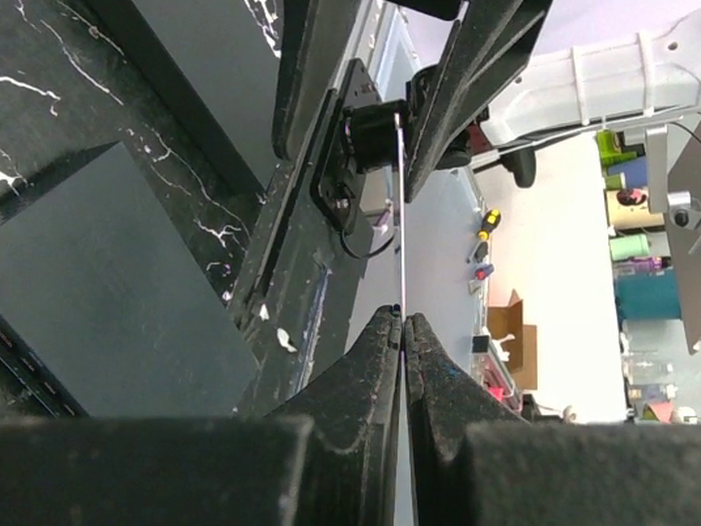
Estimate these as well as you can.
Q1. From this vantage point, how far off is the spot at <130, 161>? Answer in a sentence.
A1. As far as I can tell, the spot at <130, 161> is 0.293 meters from the camera.

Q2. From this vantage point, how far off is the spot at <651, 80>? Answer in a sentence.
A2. As far as I can tell, the spot at <651, 80> is 0.411 meters from the camera.

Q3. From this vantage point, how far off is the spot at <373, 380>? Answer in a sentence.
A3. As far as I can tell, the spot at <373, 380> is 0.093 meters from the camera.

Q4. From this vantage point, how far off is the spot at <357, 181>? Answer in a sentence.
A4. As far as I can tell, the spot at <357, 181> is 0.567 meters from the camera.

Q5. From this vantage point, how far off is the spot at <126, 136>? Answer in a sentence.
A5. As far as I can tell, the spot at <126, 136> is 0.326 meters from the camera.

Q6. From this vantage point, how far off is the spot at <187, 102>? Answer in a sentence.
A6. As far as I can tell, the spot at <187, 102> is 0.349 meters from the camera.

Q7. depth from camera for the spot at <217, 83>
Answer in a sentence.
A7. Relative to the camera, the spot at <217, 83> sits at a depth of 0.361 meters.

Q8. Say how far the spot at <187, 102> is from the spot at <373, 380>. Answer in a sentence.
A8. The Euclidean distance from the spot at <187, 102> to the spot at <373, 380> measures 0.298 meters.

